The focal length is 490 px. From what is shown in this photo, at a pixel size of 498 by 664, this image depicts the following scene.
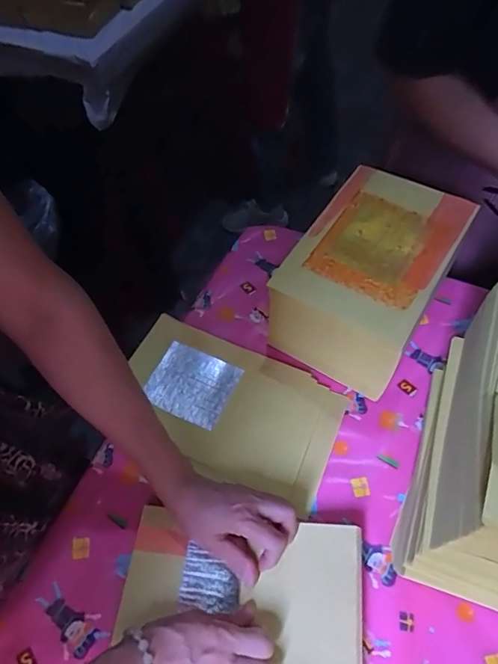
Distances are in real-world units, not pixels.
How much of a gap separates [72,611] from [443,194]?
622mm

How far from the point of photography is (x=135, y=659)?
0.414 meters

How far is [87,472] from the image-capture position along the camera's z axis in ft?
1.901

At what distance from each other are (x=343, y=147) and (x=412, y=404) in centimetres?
128.2

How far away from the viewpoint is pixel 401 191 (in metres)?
0.607

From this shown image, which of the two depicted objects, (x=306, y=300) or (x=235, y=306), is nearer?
(x=306, y=300)

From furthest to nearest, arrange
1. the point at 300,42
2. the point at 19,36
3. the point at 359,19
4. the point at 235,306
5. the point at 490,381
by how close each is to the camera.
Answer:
the point at 300,42, the point at 359,19, the point at 19,36, the point at 235,306, the point at 490,381

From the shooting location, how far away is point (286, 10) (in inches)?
53.37

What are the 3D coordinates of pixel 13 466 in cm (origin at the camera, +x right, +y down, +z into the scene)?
(-23.0, 13.2, 48.0)

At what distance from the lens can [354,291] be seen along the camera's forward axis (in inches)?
21.20

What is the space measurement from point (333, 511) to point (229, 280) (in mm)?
349

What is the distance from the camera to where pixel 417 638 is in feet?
1.556

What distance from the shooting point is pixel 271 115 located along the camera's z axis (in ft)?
5.491

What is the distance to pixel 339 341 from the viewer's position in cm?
55.2

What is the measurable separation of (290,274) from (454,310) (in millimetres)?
262

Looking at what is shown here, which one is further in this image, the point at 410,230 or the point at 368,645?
the point at 410,230

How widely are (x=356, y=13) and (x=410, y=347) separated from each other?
3.349ft

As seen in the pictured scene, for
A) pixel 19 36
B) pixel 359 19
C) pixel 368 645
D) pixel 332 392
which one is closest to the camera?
pixel 368 645

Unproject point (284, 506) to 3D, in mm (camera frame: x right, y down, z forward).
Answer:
(36, 176, 494)

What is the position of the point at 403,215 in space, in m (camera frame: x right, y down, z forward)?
(0.186, -0.140, 0.593)

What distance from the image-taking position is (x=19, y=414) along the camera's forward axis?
0.506 meters

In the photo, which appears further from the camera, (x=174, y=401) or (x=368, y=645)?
(x=174, y=401)

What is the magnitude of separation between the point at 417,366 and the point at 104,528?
0.424 meters
